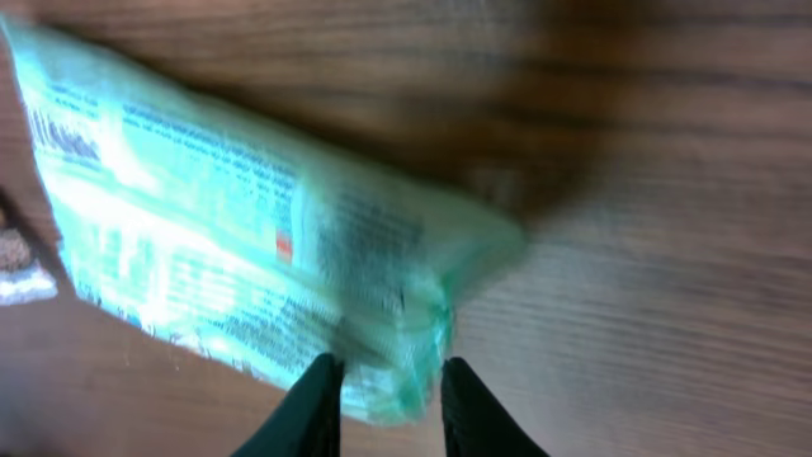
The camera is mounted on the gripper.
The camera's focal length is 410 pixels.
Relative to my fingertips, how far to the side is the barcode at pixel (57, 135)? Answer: 0.089 m to the left.
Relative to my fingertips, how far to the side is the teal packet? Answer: 0.032 m to the left.
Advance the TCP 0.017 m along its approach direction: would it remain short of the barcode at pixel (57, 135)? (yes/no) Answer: Yes.
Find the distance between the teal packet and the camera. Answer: 0.100 m.
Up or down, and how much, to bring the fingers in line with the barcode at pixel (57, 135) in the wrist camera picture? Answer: 0.049 m up.
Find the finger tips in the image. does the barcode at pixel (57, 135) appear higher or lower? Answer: Higher.
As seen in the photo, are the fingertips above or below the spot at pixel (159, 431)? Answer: Above.
